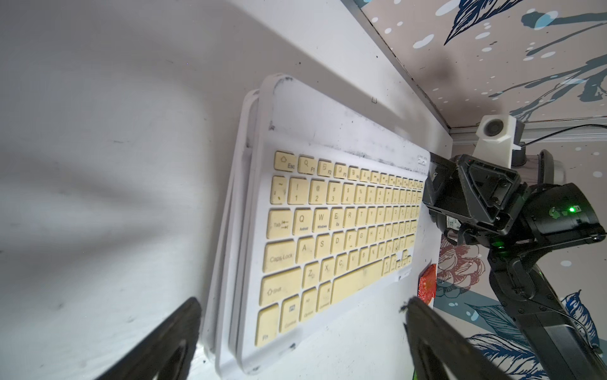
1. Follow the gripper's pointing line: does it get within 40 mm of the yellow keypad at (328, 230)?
yes
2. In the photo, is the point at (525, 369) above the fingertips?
no
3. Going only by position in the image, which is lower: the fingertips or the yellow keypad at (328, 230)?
the fingertips
